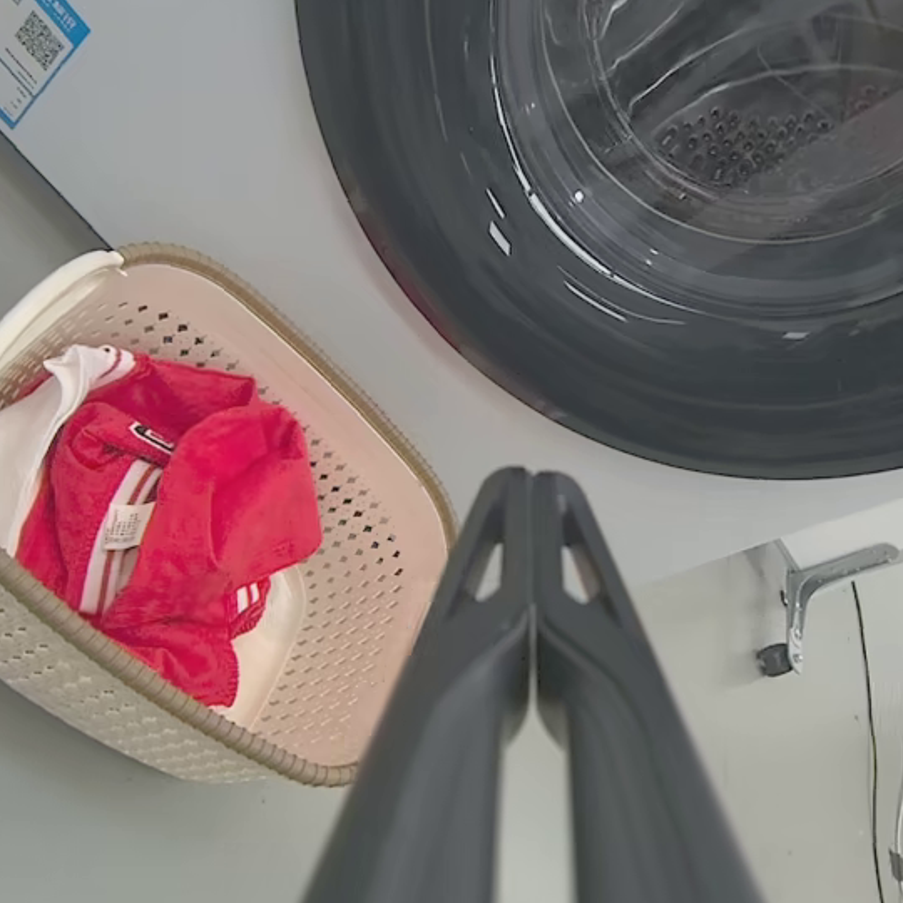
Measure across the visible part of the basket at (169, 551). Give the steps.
Real size ≈ 22.9 cm
Opposite edges: (66, 722), (300, 336)
Size in pixels = √((300 − 66)² + (722 − 336)²) = 451 px
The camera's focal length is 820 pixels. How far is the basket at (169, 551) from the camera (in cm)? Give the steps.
Depth = focal length × real size / size in pixels = 820 × 22.9 / 451 = 41.6 cm
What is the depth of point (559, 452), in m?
0.544
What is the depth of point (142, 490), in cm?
42.2
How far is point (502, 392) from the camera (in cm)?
52.6
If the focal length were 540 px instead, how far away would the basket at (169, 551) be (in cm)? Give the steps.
Depth = focal length × real size / size in pixels = 540 × 22.9 / 451 = 27.4 cm
